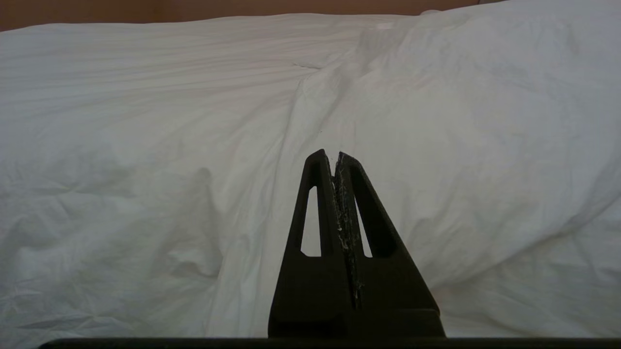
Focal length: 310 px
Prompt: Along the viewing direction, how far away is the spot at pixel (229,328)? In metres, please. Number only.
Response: 0.342

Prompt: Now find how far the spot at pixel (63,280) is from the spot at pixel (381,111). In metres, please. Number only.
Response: 0.443

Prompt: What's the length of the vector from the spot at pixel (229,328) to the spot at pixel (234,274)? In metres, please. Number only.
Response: 0.058

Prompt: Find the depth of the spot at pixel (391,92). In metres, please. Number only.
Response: 0.394

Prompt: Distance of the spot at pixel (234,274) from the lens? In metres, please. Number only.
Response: 0.350

